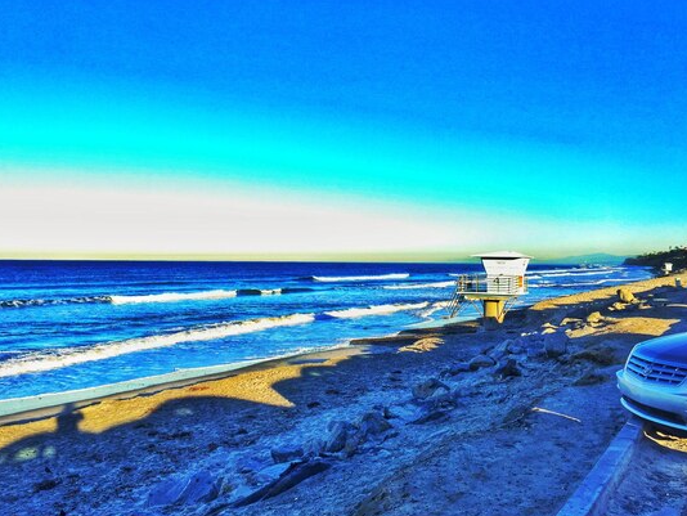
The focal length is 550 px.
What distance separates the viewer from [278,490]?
5.94m

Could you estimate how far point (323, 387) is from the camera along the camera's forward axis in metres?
13.4

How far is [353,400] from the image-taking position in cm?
1200

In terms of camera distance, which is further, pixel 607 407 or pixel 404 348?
pixel 404 348

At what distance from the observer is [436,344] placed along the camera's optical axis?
20.1 metres

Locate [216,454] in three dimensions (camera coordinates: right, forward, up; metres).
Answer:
(-1.97, 8.51, -3.06)

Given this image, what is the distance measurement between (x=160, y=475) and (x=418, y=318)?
985 inches

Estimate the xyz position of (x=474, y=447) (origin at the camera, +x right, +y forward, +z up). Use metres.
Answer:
(1.39, 5.91, -2.02)

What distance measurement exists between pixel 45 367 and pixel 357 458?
14.3m

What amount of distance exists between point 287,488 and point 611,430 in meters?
3.75

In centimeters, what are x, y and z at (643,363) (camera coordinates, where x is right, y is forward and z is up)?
(313, 578, -110)

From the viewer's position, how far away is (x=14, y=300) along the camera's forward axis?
42.4 meters

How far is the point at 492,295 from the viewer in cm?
2749

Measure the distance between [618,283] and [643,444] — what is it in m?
58.9

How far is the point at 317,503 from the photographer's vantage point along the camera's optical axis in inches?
211

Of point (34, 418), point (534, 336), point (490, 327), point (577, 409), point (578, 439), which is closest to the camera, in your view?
point (578, 439)

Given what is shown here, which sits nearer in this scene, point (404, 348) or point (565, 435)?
point (565, 435)

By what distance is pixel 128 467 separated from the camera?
8.21 metres

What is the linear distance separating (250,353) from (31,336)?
11246 millimetres

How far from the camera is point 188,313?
3450cm

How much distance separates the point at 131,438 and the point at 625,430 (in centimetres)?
788

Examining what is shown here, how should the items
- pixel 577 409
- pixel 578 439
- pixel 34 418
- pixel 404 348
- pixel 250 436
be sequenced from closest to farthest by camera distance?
pixel 578 439, pixel 577 409, pixel 250 436, pixel 34 418, pixel 404 348

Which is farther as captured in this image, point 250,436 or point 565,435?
point 250,436
